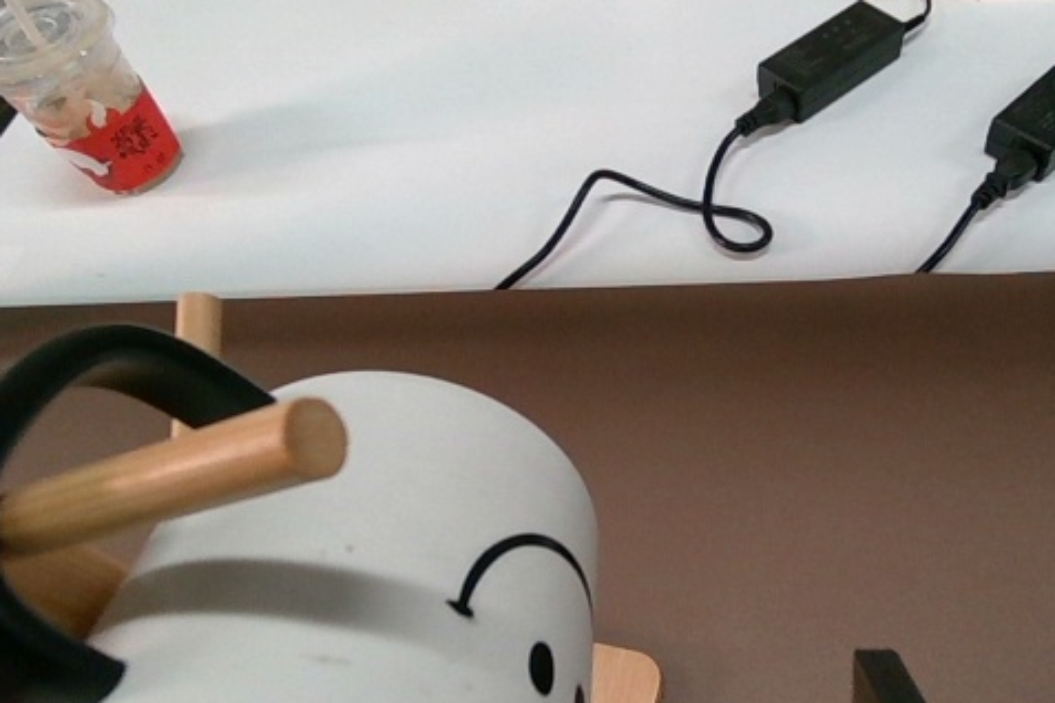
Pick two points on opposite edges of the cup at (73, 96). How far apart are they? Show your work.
Real size ≈ 8.2 cm
Edge pixels: (42, 135), (116, 42)
Size in pixels = sqrt((116 - 42)^2 + (135 - 42)^2) = 119 px
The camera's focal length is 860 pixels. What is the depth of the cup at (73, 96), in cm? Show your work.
Depth = focal length * real size / size in pixels = 860 * 8.2 / 119 = 59.3 cm
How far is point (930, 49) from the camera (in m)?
0.627
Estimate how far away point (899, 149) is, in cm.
57.4
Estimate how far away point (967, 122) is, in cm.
58.1
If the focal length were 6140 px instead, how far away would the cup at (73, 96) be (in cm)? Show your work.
Depth = focal length * real size / size in pixels = 6140 * 8.2 / 119 = 423.1 cm
